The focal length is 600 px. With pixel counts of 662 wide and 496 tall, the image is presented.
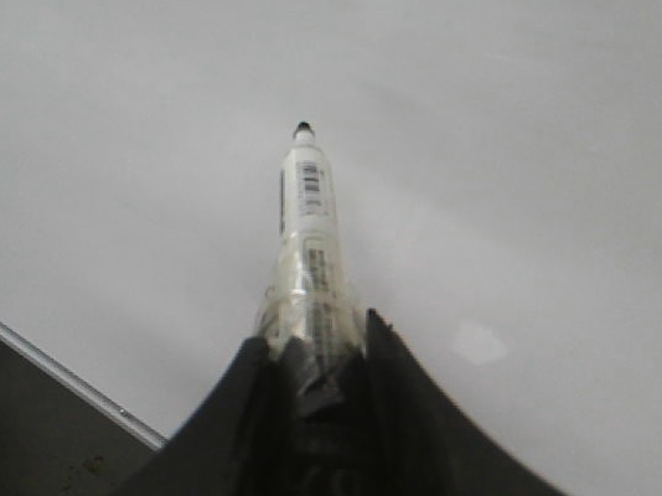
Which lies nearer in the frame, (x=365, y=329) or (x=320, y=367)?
(x=320, y=367)

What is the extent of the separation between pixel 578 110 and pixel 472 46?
43 mm

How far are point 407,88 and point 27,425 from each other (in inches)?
40.63

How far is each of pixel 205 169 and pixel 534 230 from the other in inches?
6.47

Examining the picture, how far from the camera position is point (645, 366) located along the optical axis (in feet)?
0.766

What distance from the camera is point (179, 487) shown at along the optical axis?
73 millimetres

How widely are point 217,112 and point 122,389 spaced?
0.238 m

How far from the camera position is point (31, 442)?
1.026 meters

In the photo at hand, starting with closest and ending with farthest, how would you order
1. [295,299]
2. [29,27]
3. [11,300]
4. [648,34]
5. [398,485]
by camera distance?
[398,485]
[295,299]
[648,34]
[29,27]
[11,300]

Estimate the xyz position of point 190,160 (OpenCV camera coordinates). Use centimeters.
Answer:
(-7.3, -4.5, 31.1)

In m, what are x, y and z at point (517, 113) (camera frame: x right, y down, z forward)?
(0.067, -0.048, 0.218)

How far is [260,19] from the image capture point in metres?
0.256

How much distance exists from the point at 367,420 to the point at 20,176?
36.4cm

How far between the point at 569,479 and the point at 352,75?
0.648ft

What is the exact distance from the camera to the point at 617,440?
25.3cm

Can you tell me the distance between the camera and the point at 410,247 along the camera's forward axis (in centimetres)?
26.4

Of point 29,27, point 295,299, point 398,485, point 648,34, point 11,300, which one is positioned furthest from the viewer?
point 11,300

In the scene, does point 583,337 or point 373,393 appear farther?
point 583,337

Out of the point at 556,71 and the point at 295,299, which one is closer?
the point at 295,299

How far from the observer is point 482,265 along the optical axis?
0.818 feet

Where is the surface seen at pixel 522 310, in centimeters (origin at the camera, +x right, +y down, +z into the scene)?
(7.7, 2.5, 24.9)

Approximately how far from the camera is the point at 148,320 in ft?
1.263

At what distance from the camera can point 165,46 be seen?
0.289 metres
